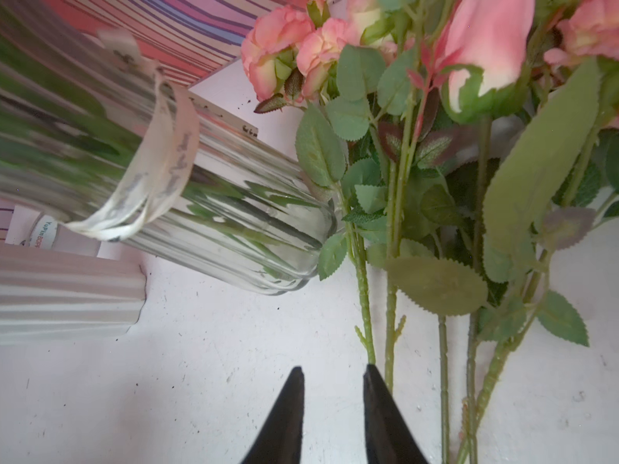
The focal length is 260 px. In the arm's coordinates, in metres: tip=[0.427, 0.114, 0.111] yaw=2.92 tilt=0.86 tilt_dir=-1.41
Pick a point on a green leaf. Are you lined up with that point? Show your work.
Green leaf: pixel (445, 287)
Going straight down, the gripper lands at: (390, 354)
Offset right in the image ≈ 0.039 m
Offset up in the image ≈ 0.035 m
Image right, in the arm's axes = (cos(yaw), sin(yaw)) = (cos(2.92), sin(2.92)) = (-0.976, 0.220)
Image up, in the arm's axes = (-sin(yaw), cos(yaw)) = (-0.220, -0.976)
Move = offset right · image right + offset up · image up = 0.039 · (-0.976, 0.220) + 0.035 · (-0.220, -0.976) = (-0.046, -0.026) m
New position = tip + move = (0.427, 0.114) + (-0.046, -0.026) = (0.381, 0.088) m
Distance to move = √((-0.046)² + (-0.026)²) = 0.053 m
Lined up (within 0.02 m)? 0.053 ≥ 0.02, so no
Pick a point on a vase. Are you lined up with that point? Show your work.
Vase: pixel (65, 107)
Going straight down, the gripper lands at: (390, 354)
Offset right in the image ≈ -0.060 m
Offset up in the image ≈ 0.077 m
Image right, in the arm's axes = (cos(yaw), sin(yaw)) = (cos(2.92), sin(2.92)) = (-0.976, 0.220)
Image up, in the arm's axes = (-sin(yaw), cos(yaw)) = (-0.220, -0.976)
Move = offset right · image right + offset up · image up = -0.060 · (-0.976, 0.220) + 0.077 · (-0.220, -0.976) = (0.042, -0.088) m
New position = tip + move = (0.427, 0.114) + (0.042, -0.088) = (0.469, 0.026) m
Distance to move = √(0.042² + (-0.088)²) = 0.098 m
Lined up (within 0.02 m)? 0.098 ≥ 0.02, so no
